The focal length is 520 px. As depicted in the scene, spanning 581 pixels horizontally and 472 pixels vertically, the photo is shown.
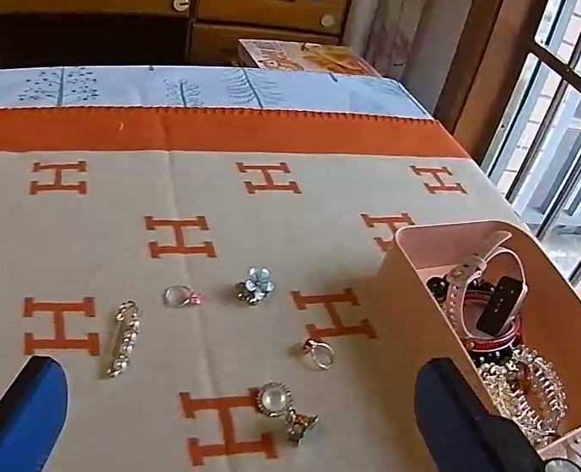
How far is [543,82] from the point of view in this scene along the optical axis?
94.3 cm

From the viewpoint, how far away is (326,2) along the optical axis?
1.042m

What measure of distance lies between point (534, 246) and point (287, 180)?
8.26 inches

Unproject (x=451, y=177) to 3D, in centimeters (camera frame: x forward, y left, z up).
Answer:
(50.1, -16.2, 5.8)

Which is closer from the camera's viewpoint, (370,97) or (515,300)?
(515,300)

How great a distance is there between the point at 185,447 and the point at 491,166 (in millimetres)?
986

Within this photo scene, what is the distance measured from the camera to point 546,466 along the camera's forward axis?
0.248ft

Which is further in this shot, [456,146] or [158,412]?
[456,146]

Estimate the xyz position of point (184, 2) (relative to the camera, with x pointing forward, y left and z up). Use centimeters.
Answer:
(97.3, 20.9, 48.2)

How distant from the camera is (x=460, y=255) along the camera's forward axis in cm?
39.2

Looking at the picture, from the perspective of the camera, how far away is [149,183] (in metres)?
0.396

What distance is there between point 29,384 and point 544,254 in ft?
1.188

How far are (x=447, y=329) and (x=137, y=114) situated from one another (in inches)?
13.54

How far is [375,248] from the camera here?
395mm

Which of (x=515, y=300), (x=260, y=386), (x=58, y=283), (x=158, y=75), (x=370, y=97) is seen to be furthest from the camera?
(x=370, y=97)

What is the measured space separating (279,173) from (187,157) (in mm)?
80

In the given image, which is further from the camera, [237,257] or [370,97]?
[370,97]

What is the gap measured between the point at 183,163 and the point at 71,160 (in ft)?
0.309

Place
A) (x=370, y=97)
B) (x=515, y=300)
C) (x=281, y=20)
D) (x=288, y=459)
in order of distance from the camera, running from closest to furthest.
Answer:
1. (x=288, y=459)
2. (x=515, y=300)
3. (x=370, y=97)
4. (x=281, y=20)

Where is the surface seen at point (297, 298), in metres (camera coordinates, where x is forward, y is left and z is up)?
(0.342, -0.005, -0.041)

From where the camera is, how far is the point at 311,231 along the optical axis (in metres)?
0.394

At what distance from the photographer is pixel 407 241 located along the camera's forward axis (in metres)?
0.354

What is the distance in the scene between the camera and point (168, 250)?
1.144 ft
